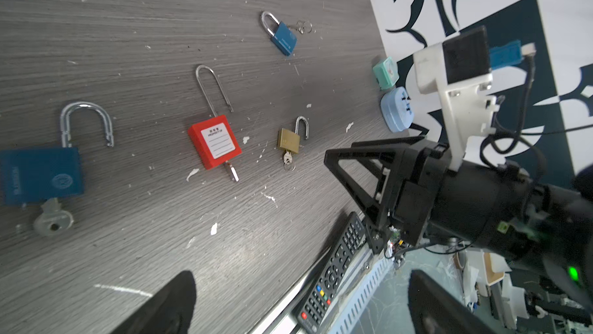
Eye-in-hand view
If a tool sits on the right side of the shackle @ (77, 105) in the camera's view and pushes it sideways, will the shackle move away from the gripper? yes
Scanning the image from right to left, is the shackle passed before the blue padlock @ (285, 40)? no
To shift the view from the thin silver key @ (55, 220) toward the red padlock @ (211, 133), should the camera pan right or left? right
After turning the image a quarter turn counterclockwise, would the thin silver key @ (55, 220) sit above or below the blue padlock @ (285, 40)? below
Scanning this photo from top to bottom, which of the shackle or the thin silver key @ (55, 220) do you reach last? the thin silver key
